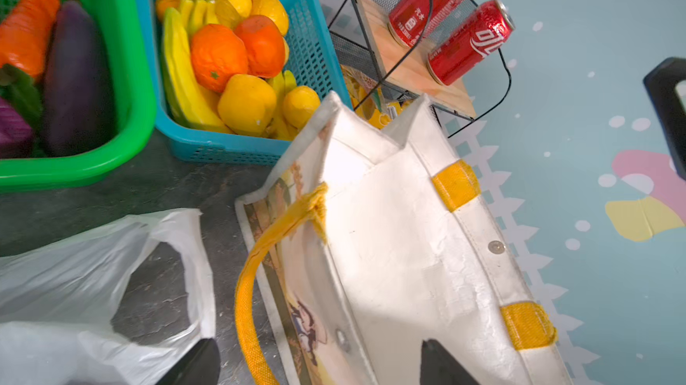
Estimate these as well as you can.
**Would a gripper nudging the green basket at pixel (x=23, y=169) straight to the image's vertical midline push it left or right?**
right

**Could the gripper sweep through the whole left half of the photo and hit the white plastic bag at pixel (x=42, y=376)?**
yes

**In which direction, right or left, would the white plastic bag at pixel (x=42, y=376) travel across the frame if it were brought toward the middle?**
right

